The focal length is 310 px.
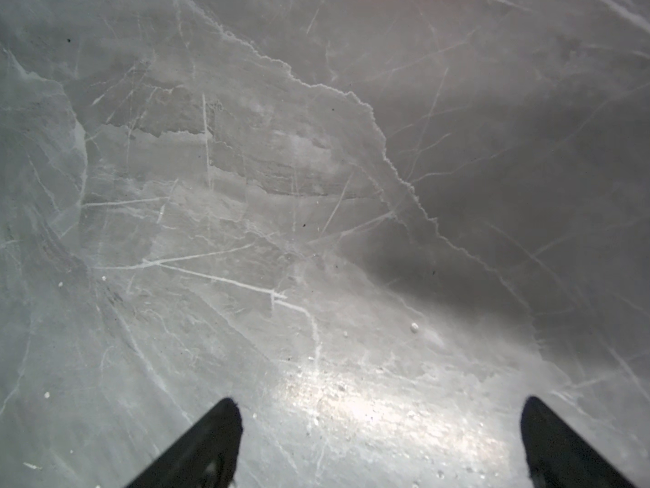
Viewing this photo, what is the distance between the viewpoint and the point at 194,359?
195 mm

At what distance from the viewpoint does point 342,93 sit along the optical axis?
6.06 inches

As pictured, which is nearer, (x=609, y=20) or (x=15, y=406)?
(x=609, y=20)

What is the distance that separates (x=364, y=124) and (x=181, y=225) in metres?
0.122

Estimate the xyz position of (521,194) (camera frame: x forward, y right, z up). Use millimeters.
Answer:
(121, 86, 20)

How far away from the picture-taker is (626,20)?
104mm

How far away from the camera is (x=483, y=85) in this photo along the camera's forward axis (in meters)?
0.127

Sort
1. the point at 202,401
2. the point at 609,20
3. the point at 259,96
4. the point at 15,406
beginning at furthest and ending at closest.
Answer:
the point at 15,406
the point at 202,401
the point at 259,96
the point at 609,20

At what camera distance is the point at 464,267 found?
0.433 feet

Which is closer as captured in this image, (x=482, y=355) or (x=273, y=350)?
(x=482, y=355)

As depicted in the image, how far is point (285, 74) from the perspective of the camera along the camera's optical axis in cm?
16.6

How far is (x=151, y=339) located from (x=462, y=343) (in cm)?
18.3

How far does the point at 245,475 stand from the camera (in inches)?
7.18

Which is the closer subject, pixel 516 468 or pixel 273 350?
pixel 516 468

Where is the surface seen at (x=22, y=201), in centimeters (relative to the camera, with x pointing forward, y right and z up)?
(25.2, -20.6, 2.8)

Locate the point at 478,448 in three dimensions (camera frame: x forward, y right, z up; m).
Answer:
(0.131, 0.070, -0.087)

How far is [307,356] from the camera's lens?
0.165 meters

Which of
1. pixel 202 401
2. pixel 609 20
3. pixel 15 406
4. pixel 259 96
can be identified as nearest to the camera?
pixel 609 20

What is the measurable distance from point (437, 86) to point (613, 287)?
11.0cm

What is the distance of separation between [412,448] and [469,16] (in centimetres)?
19.0

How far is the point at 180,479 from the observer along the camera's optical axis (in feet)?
0.246

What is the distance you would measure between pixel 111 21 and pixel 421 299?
24.7 cm

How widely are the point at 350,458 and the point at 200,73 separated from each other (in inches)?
8.38
